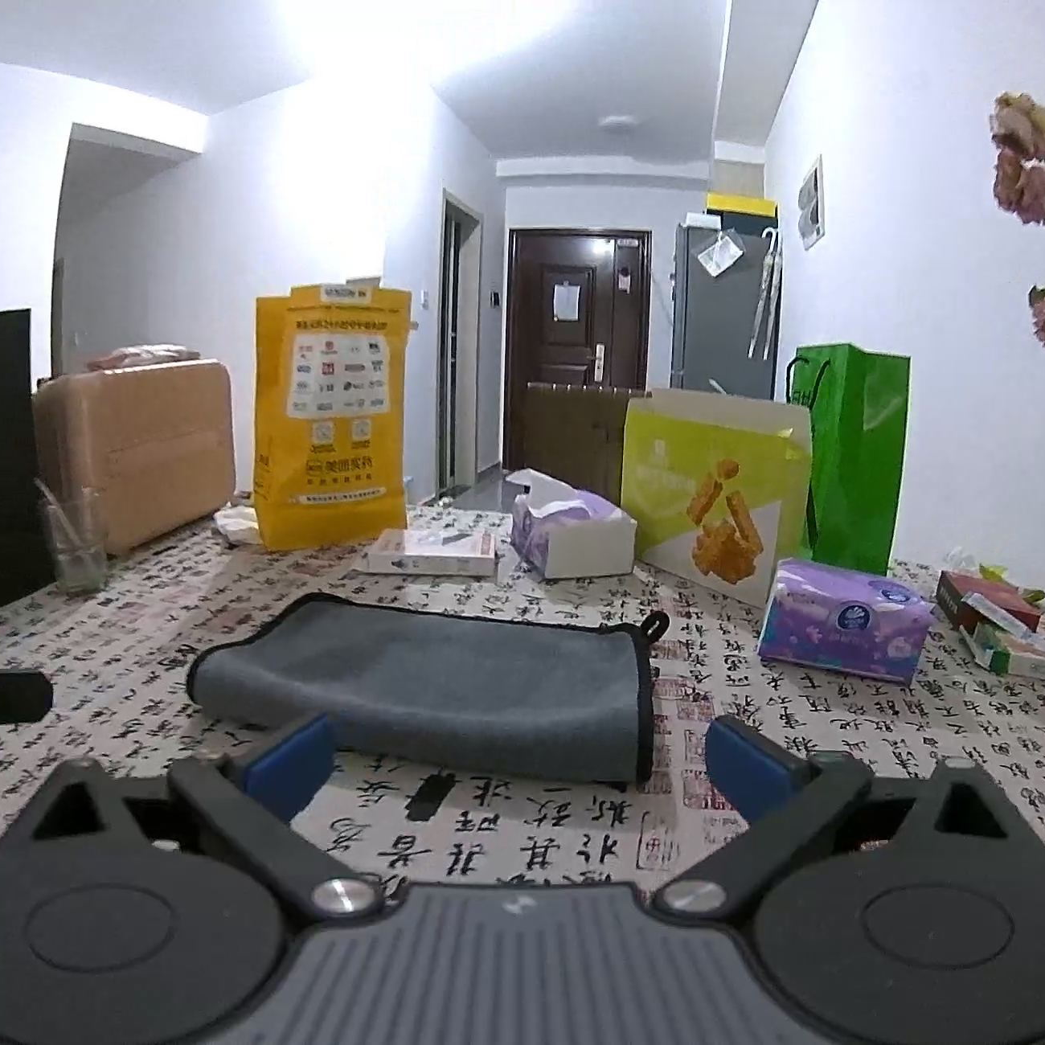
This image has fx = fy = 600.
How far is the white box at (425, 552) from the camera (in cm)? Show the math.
True span: about 13.2 cm
Edge pixels: (366, 550), (495, 555)
Span in pixels = sqrt((495 - 366)^2 + (555 - 550)^2) = 129 px
Depth = focal length * true span / span in pixels = 600 * 13.2 / 129 = 61.4 cm
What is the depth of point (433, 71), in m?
2.388
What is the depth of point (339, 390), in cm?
60.1
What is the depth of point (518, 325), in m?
4.623
